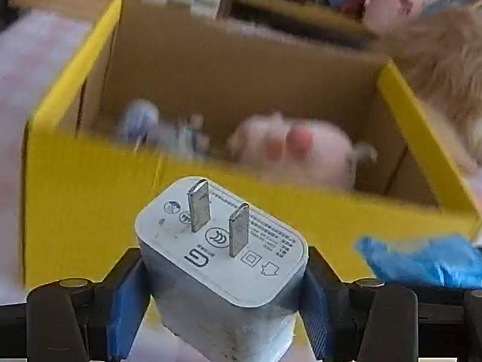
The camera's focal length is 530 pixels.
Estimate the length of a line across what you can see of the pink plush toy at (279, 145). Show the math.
Physical size ~ 10.6 cm
Endpoints: (231, 136), (364, 162)
Size in pixels = sqrt((364 - 231)**2 + (162 - 136)**2) = 136 px
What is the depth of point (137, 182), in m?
0.240
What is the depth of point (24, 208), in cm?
25.1
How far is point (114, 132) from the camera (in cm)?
44.6
